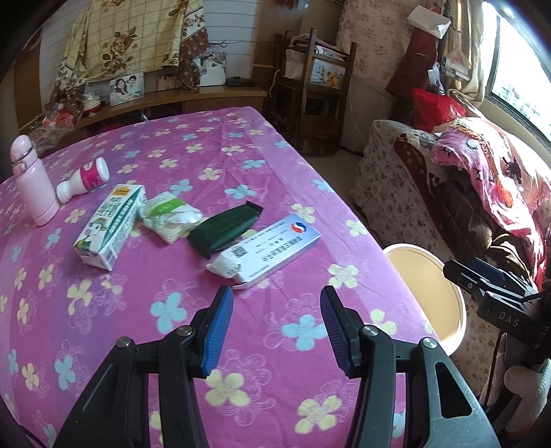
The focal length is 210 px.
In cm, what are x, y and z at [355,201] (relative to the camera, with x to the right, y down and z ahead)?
(41.5, -18.0, 102.8)

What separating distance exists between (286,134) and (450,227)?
47.55 inches

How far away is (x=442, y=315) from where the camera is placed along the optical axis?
0.352 meters

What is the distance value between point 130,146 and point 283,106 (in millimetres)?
1315

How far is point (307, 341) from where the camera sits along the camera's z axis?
0.573 ft

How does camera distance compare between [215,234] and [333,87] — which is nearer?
[215,234]

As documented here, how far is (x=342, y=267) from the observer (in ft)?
0.776

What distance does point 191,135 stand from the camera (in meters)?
0.438

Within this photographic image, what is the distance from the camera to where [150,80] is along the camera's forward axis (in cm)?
98.1

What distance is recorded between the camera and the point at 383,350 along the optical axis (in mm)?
62

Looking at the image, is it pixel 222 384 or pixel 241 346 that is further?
pixel 241 346

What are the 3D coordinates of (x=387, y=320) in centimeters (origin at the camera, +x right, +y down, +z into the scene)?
(12.3, 9.1, 19.5)

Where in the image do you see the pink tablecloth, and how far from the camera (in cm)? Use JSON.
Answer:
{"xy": [152, 330], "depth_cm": 15.7}

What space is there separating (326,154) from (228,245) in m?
1.423

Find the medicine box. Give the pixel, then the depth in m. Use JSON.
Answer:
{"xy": [271, 249], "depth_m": 0.215}

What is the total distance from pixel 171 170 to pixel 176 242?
0.170 m

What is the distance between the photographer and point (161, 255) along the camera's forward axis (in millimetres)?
213

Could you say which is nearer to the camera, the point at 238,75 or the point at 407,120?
the point at 407,120

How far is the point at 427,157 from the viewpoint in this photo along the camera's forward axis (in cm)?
55.5
